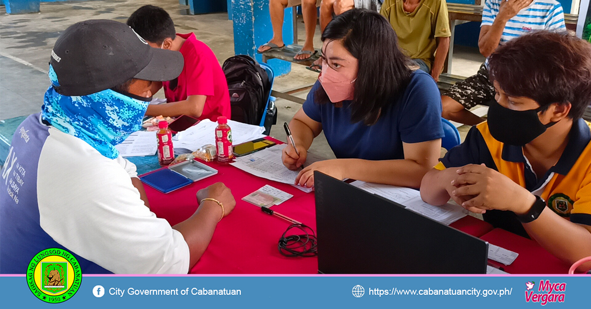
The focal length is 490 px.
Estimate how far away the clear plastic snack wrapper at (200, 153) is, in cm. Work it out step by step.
Edge pixels: (175, 157), (216, 155)
Actual size ≈ 17.3 cm
Size in the image = √((216 - 175)² + (157 - 155)²) = 41 px
Depth = focal length · actual size / size in the image = 490 · 17.3 / 41 = 206.8 cm
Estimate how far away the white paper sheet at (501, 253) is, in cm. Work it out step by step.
Edge pixels: (488, 246), (517, 257)
Actual size ≈ 8.7 cm
Size in the image = √((517 - 488)² + (257 - 246)²) = 31 px
Depth = focal length · actual size / size in the image = 490 · 8.7 / 31 = 137.5 cm
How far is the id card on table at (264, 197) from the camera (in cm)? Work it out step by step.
Edge pixels: (242, 199), (293, 195)
Actual size ≈ 18.4 cm
Size in the image = √((293 - 242)² + (199 - 195)²) = 51 px
Depth = focal length · actual size / size in the image = 490 · 18.4 / 51 = 176.8 cm
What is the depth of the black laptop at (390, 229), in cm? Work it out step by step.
Edge pixels: (317, 244), (487, 244)
Actual size ≈ 35.2 cm
Size in the image = 487 - 317 = 170 px
Depth = focal length · actual size / size in the image = 490 · 35.2 / 170 = 101.5 cm
